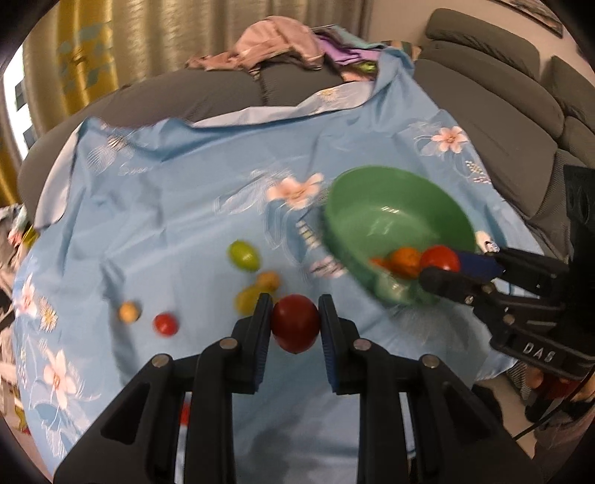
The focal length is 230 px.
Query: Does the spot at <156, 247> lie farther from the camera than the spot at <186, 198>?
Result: nope
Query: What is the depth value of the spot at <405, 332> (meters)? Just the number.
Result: 0.230
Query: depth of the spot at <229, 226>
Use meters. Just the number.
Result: 0.322
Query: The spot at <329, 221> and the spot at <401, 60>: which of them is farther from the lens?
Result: spot at <401, 60>
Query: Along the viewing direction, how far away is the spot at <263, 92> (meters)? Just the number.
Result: 0.530
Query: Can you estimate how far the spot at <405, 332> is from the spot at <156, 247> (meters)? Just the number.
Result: 0.344
